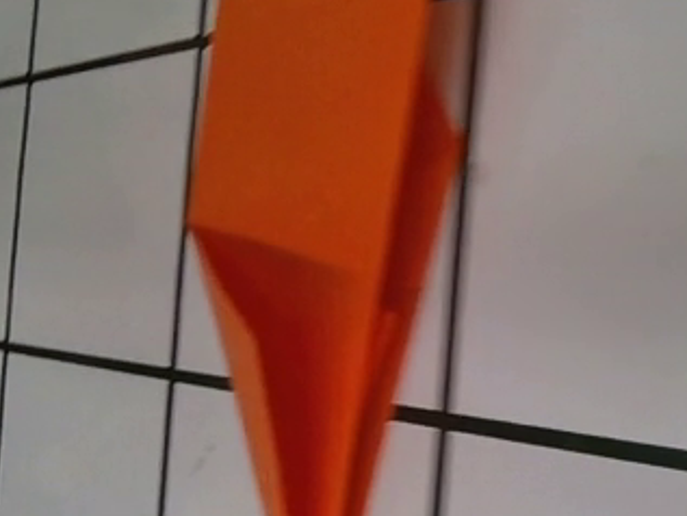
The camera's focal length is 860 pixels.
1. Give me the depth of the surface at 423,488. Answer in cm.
19.4
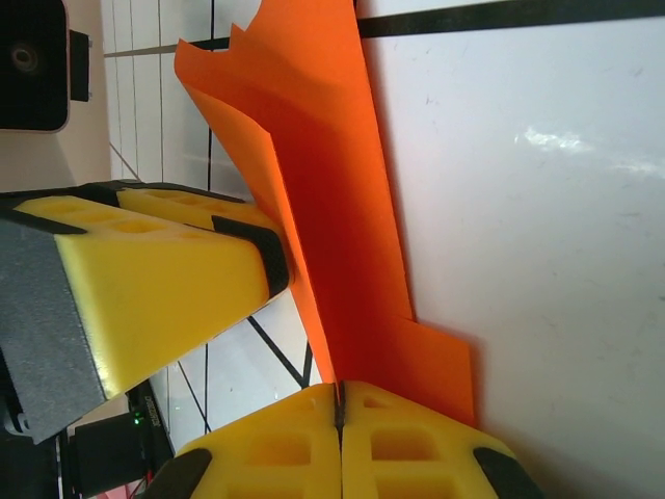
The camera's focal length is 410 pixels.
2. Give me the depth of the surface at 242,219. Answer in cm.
11.2
